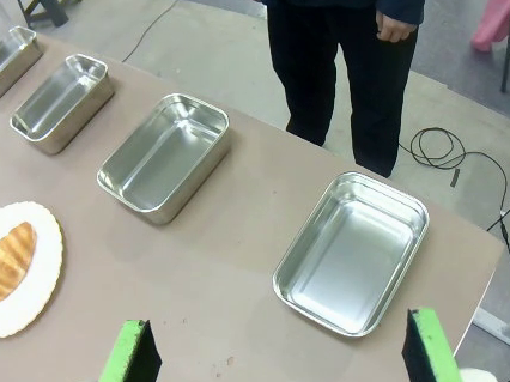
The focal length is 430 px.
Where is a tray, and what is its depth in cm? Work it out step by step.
Position in the image: (342, 268)
Edge pixels: (315, 319), (386, 186)
Span in the image = sqrt((386 - 315)^2 + (319 - 186)^2) = 151 px
True span ≈ 18.1 cm
Depth = focal length * true span / span in the image = 430 * 18.1 / 151 = 51.5 cm
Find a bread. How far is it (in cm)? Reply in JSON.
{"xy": [7, 260], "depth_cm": 55.4}
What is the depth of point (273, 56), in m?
1.226
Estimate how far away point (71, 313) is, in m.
0.549
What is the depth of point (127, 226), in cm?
59.4
